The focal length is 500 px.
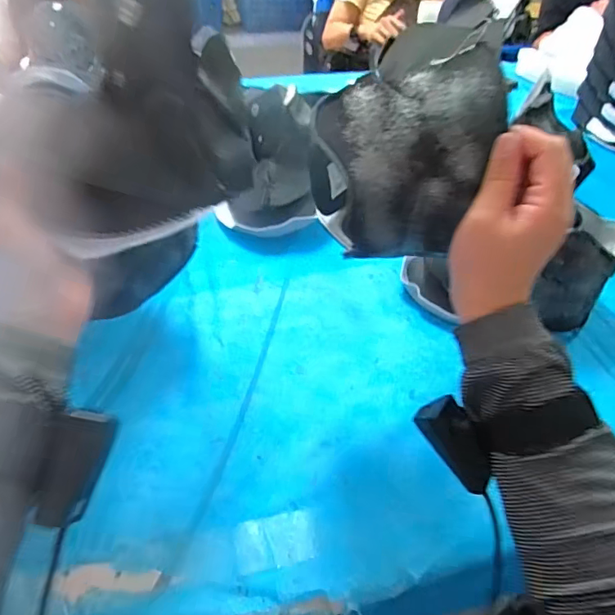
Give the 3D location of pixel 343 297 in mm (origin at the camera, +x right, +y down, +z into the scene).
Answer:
(49, -14, 689)

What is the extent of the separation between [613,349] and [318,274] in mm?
402

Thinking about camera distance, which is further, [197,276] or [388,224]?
[197,276]

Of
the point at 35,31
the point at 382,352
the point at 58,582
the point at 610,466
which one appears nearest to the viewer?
the point at 610,466

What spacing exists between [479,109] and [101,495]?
18.15 inches

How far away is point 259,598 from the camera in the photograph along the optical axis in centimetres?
41.7

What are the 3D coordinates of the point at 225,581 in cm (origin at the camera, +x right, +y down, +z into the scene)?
(-7.0, 23.4, 42.7)

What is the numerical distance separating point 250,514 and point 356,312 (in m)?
0.299

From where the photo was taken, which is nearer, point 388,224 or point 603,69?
point 388,224

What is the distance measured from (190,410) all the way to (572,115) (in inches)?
44.79

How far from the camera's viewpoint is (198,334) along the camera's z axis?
0.635 meters

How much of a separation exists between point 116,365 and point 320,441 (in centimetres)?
25.9

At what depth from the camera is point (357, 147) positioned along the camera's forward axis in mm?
347

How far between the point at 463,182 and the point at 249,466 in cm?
33.8

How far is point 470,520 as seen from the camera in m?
0.466

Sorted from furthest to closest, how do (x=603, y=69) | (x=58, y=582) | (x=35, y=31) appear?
(x=35, y=31), (x=603, y=69), (x=58, y=582)

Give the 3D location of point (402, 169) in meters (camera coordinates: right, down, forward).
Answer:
(0.065, -0.094, 0.339)

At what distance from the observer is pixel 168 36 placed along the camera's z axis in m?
0.384

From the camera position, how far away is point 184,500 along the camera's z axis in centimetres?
47.7

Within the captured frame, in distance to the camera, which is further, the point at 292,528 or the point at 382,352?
the point at 382,352

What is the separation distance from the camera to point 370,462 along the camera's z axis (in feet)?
1.672

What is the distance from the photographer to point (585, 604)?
0.974 feet

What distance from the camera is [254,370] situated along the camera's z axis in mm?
595
